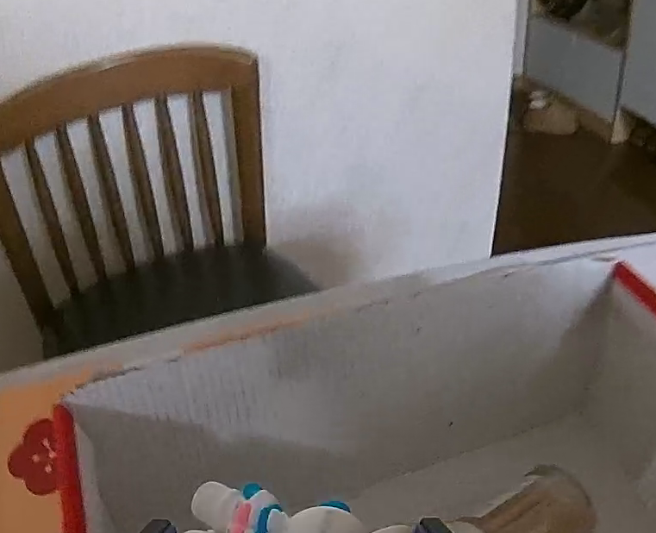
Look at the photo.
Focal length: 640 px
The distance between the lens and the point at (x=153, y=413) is 25.7 centimetres.
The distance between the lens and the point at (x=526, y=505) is 26.3 centimetres.
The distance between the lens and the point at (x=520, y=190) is 216.7 centimetres.
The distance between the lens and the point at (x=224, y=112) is 101.8 centimetres.
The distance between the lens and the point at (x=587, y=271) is 31.0 centimetres.
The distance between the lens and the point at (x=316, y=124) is 111.7 centimetres.
